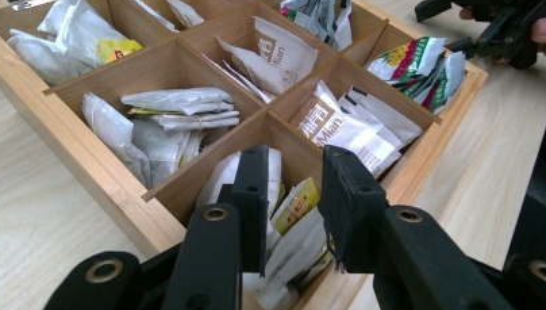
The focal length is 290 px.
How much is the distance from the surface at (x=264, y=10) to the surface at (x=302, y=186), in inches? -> about 4.9 in
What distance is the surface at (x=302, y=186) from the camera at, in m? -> about 0.147 m
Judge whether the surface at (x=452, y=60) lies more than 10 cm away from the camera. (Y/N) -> Y
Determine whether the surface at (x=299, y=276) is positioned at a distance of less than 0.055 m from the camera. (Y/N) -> N
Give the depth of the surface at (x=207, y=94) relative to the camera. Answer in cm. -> about 13.7 cm
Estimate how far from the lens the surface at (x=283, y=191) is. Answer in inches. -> about 6.4 in
